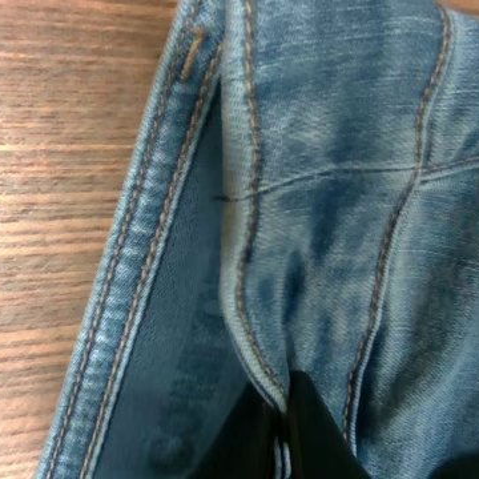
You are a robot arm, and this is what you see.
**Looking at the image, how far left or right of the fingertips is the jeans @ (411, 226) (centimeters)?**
3.1 cm to the right.

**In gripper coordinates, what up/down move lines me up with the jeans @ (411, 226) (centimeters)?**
3.0 cm up.

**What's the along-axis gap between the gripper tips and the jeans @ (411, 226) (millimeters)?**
23 mm.

